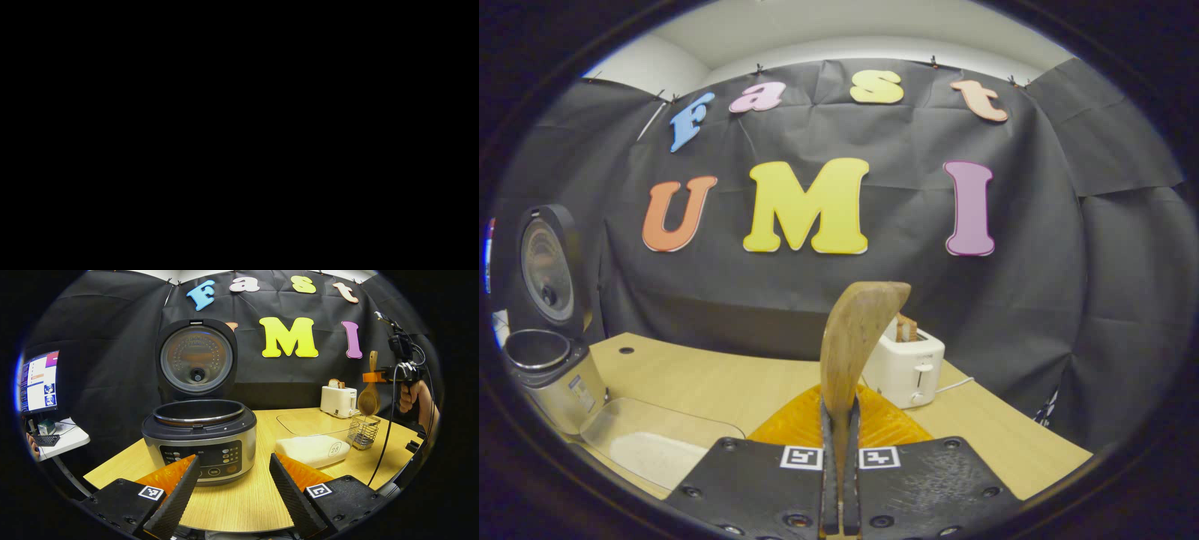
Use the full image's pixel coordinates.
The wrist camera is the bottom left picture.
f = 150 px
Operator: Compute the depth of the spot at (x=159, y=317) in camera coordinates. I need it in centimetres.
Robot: 72.1
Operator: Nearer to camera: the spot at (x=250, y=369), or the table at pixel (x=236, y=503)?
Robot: table at pixel (x=236, y=503)
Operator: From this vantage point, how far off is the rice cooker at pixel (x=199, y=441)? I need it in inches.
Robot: 7.0
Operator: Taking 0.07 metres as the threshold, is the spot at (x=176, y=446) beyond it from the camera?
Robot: Yep.
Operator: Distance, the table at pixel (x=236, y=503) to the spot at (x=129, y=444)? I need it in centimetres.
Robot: 85.0
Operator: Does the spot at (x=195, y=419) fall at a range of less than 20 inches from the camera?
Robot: Yep.
